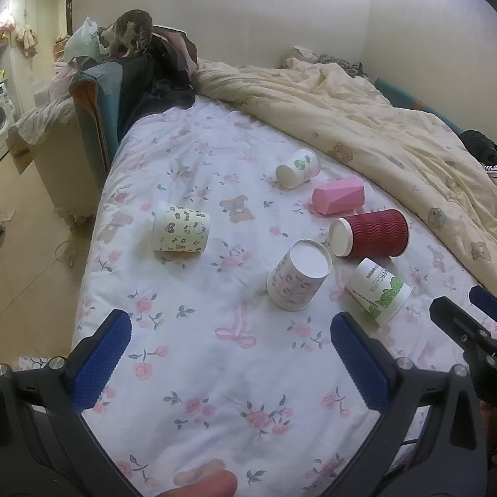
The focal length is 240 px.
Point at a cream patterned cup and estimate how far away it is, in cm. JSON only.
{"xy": [181, 231], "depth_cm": 28.2}
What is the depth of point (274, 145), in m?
0.553
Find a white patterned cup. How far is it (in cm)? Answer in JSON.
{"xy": [299, 273], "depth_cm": 24.0}
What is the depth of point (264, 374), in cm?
22.6
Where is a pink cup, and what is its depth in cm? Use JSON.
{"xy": [337, 196], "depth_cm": 38.3}
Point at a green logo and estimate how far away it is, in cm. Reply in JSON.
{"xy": [299, 166], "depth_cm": 41.9}
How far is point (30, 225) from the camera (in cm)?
92.9
